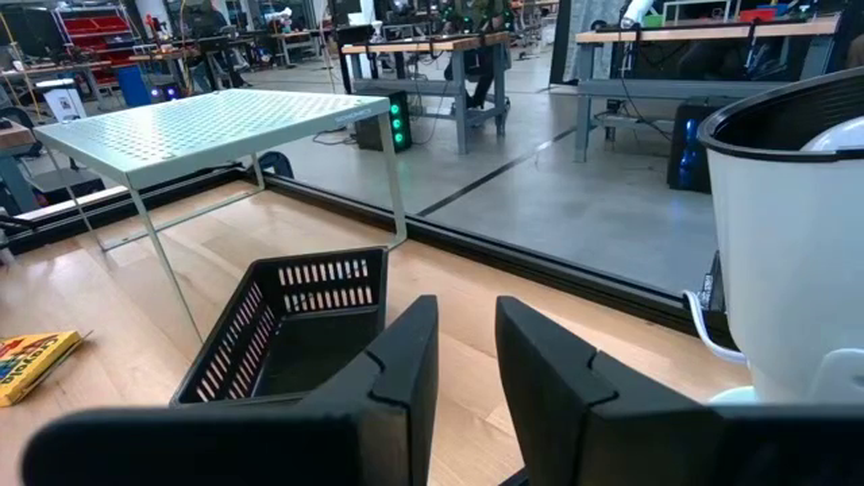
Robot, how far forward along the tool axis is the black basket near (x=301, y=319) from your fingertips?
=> Around 0.227 m forward.
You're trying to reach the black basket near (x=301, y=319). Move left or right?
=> The black basket near (x=301, y=319)? left.
